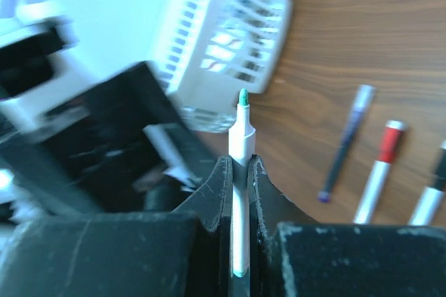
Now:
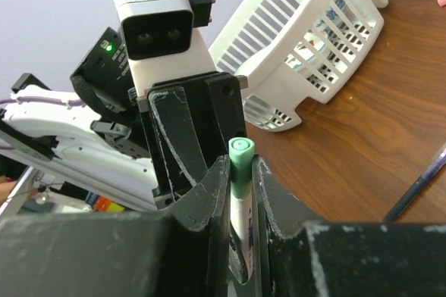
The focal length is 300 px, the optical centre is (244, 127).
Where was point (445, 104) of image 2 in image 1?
[350, 65]
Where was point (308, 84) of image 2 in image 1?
[238, 82]
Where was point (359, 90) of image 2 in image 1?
[285, 72]
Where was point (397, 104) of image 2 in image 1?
[315, 77]
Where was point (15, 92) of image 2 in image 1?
out of view
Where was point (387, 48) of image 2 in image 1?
[299, 25]
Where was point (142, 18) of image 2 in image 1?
moved
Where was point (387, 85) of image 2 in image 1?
[305, 61]
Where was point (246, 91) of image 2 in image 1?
[181, 105]
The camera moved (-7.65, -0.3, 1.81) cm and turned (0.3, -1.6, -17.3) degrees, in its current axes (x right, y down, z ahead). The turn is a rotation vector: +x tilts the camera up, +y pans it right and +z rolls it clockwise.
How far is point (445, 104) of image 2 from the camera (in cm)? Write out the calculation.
Match in image 1: (350, 65)
Lens distortion: small
With the camera's turn undone = (350, 65) rotated by (-0.3, 1.6, 17.3) degrees = (373, 102)
Shift in x = 373 - 445 = -72 px
Pixels from centre = 373 - 244 = 129 px
Depth = (focal length * move right - pixels from centre * move ahead) / shift = (300 * (-7.65) - 129 * 1.81) / (-72) = (-2295 - 233.49) / (-72) = -2528.49 / (-72) = 35.1 cm
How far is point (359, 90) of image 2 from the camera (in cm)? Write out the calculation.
Match in image 1: (285, 72)
Lens distortion: small
With the camera's turn undone = (285, 72) rotated by (-0.3, 1.6, 17.3) degrees = (308, 89)
Shift in x = 308 - 359 = -51 px
Pixels from centre = 308 - 244 = 64 px
Depth = (focal length * move right - pixels from centre * move ahead) / shift = (300 * (-7.65) - 64 * 1.81) / (-51) = (-2295 - 115.84) / (-51) = -2410.84 / (-51) = 47.3 cm
